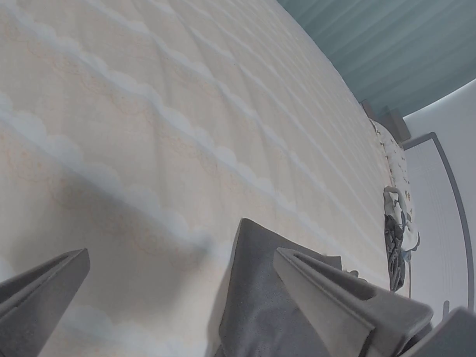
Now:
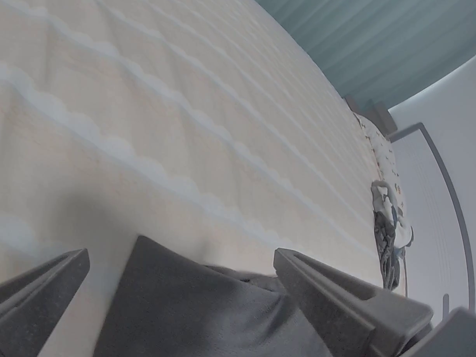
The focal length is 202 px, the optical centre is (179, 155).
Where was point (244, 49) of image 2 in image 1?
[285, 64]
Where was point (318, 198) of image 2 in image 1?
[342, 198]
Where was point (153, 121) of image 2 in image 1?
[241, 133]
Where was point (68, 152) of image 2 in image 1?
[196, 157]
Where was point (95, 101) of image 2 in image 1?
[205, 116]
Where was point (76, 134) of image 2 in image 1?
[199, 143]
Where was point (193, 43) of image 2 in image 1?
[252, 62]
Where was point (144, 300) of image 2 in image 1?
[256, 262]
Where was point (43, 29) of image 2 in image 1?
[149, 45]
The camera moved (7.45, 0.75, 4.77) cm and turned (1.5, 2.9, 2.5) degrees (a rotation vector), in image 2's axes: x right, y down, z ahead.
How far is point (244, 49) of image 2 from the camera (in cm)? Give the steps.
In image 1: (285, 64)
Lens distortion: too large to triangulate
Depth ≈ 35.5 cm
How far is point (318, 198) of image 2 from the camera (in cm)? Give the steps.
In image 1: (342, 198)
Lens distortion: too large to triangulate
Depth ≈ 27.7 cm
